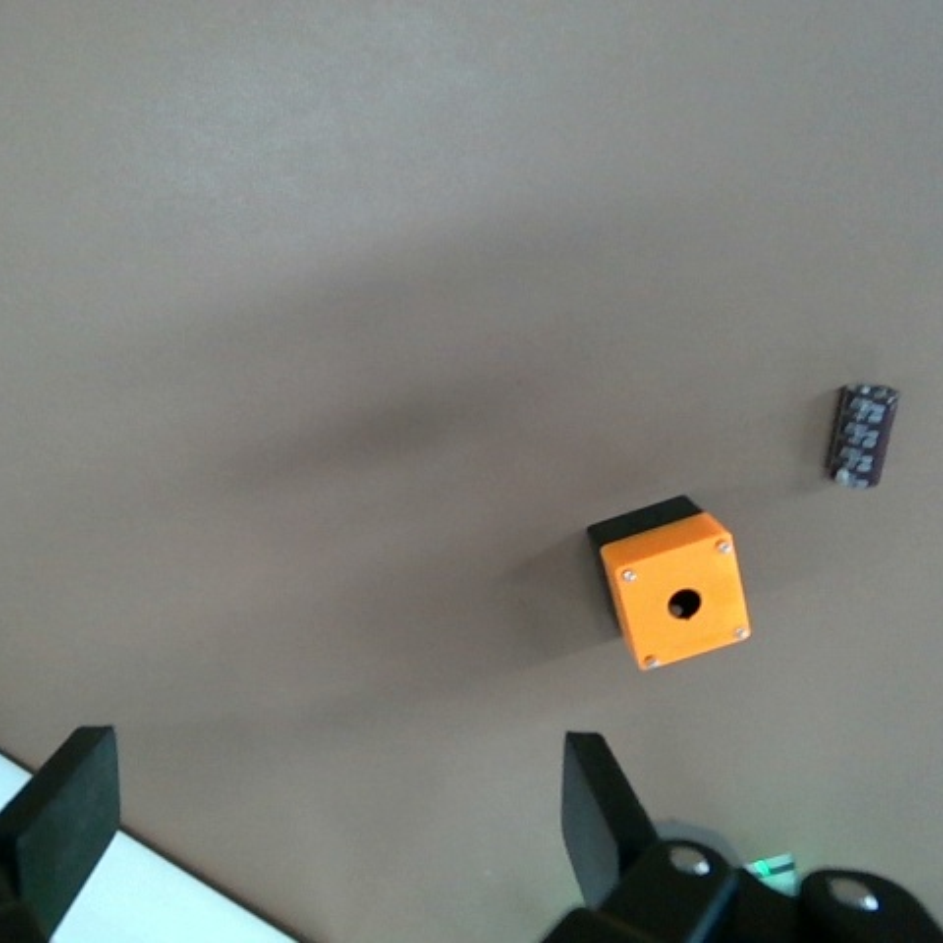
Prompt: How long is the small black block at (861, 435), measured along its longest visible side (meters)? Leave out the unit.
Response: 0.066

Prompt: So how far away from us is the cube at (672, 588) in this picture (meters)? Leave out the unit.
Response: 0.463

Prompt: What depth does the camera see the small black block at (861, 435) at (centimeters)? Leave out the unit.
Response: 47.6

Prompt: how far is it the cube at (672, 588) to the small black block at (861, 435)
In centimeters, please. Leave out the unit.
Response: 15.7

